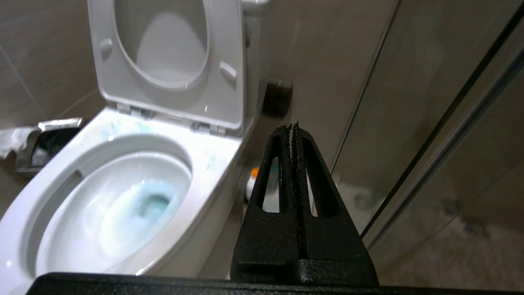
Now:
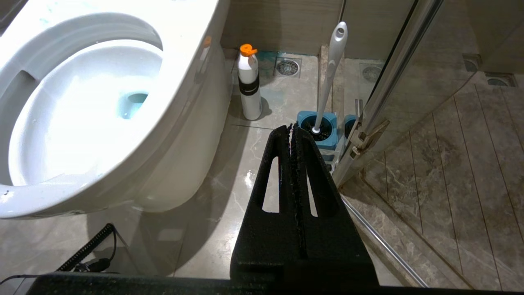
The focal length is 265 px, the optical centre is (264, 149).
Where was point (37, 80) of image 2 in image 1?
[82, 177]
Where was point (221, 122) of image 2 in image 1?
[221, 225]
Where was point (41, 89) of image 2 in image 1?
[83, 184]
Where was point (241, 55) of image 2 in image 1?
[251, 178]
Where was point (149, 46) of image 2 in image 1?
[179, 163]
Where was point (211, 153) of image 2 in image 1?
[206, 254]
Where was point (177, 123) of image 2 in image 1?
[187, 240]
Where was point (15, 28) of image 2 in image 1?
[82, 136]
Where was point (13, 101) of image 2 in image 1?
[60, 194]
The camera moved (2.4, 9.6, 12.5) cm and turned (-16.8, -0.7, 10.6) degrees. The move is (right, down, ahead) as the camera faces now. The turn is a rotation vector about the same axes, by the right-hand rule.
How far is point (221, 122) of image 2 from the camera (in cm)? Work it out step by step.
Same point in image 1: (221, 225)
Lens distortion: small
Without the rotation = (221, 225) rotated by (16.8, 0.7, -10.6) degrees = (233, 152)
Shift in y = 152 − 122 = 30 px
Pixels from centre = 152 − 149 = 3 px
Depth = (focal length × move down − pixels from centre × move ahead) / shift = (265 × 9.6 − 3 × 12.5) / 30 = (2544 − 37.5) / 30 = 2506.5 / 30 = 83.5 cm
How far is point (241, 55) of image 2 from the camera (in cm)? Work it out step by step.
Same point in image 1: (251, 178)
Lens distortion: small
Without the rotation = (251, 178) rotated by (16.8, 0.7, -10.6) degrees = (252, 102)
Shift in y = 102 − 55 = 47 px
Pixels from centre = 102 − 149 = -47 px
Depth = (focal length × move down − pixels from centre × move ahead) / shift = (265 × 9.6 − (-47) × 12.5) / 47 = (2544 − (-587.5)) / 47 = 3131.5 / 47 = 66.6 cm
